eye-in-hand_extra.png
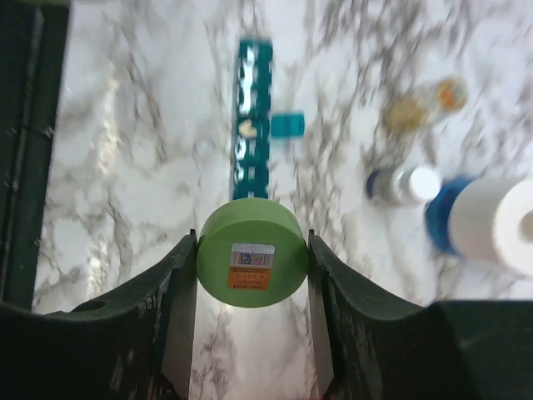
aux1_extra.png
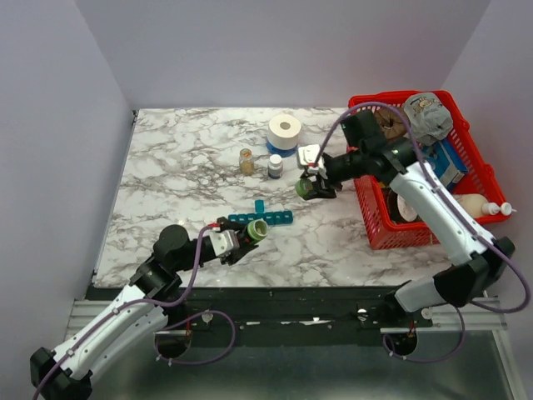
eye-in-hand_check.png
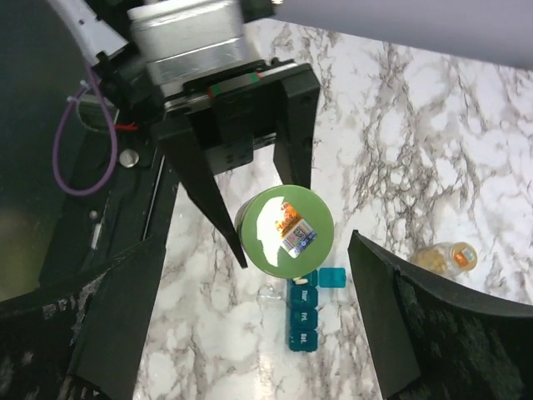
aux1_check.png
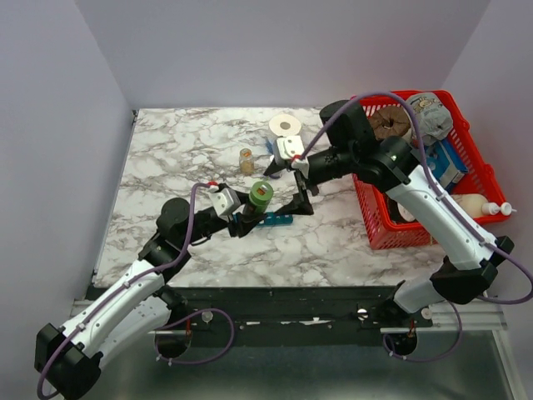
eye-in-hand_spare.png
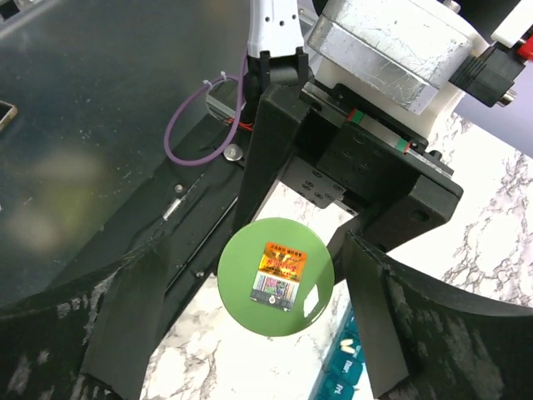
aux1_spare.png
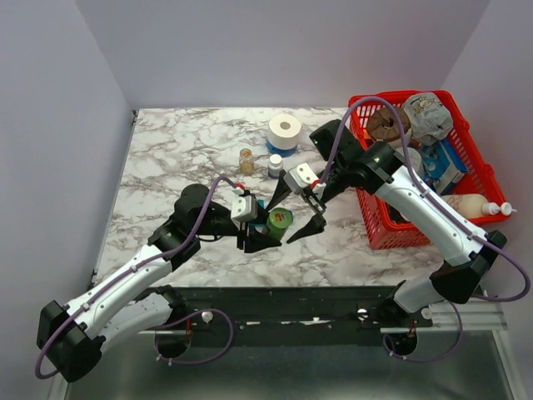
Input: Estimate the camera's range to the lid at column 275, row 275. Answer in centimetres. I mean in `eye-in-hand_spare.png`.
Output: 13.4 centimeters
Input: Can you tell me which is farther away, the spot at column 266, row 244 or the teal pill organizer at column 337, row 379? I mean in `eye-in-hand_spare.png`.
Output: The teal pill organizer at column 337, row 379
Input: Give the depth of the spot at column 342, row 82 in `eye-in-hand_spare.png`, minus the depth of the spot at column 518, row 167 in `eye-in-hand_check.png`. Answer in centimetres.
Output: -45.7 centimeters
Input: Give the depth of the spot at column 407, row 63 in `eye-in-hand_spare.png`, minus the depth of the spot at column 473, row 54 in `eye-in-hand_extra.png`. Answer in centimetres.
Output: -38.2 centimeters
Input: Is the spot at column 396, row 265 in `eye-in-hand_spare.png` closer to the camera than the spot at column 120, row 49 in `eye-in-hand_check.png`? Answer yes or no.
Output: Yes
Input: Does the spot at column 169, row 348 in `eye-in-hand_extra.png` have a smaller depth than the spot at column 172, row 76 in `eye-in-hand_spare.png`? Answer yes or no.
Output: Yes
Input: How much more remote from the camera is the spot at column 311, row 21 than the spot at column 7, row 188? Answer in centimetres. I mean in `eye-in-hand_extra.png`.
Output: 8.0 centimeters
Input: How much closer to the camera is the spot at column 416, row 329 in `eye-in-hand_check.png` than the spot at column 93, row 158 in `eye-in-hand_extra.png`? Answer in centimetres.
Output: 27.1 centimeters
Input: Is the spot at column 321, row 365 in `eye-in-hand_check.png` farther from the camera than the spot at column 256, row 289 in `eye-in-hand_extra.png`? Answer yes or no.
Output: Yes
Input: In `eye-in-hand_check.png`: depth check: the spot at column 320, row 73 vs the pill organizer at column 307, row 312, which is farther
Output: The spot at column 320, row 73
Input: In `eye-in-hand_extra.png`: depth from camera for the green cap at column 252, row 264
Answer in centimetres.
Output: 13.9 centimeters
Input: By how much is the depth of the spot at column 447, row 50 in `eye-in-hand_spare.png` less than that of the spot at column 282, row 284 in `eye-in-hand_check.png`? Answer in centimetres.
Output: 40.3 centimeters
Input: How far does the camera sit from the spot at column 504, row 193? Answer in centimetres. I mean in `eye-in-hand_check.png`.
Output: 58.2 centimeters
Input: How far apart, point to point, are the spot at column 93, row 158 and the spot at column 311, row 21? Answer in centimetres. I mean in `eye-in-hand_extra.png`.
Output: 31.4 centimeters
